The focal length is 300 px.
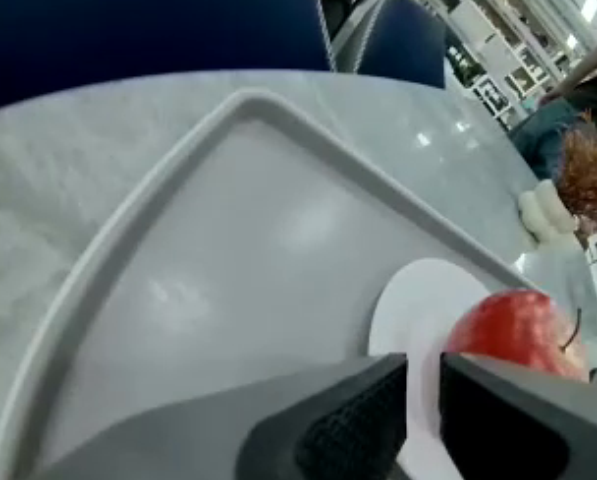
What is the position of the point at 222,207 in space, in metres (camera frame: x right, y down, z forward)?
(-0.037, -0.015, 0.155)

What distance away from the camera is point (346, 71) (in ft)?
1.37

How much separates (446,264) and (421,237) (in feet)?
0.10

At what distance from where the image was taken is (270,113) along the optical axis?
18.6 centimetres

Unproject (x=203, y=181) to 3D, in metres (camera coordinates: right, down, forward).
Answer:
(-0.048, -0.028, 0.154)

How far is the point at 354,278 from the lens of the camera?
17.4 centimetres

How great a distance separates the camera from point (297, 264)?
0.16 metres

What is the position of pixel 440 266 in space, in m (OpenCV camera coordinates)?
(0.106, 0.022, 0.208)

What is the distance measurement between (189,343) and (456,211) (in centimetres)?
28.9

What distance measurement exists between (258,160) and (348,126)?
12.5cm

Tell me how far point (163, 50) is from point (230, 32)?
7.0 cm

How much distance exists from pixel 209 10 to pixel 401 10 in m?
0.37

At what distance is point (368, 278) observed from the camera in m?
0.18

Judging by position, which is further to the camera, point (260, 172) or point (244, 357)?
point (260, 172)

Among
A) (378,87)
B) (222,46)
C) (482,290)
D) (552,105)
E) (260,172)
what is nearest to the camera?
(260,172)

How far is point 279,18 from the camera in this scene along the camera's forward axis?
0.965ft

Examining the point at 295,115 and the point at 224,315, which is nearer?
the point at 224,315

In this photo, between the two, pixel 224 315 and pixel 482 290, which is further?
pixel 482 290

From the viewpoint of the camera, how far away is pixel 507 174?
499mm

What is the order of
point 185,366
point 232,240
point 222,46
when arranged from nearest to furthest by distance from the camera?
point 185,366 < point 232,240 < point 222,46

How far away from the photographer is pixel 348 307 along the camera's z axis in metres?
0.16

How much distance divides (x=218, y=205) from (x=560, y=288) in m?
0.54

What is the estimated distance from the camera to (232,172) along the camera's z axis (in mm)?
165
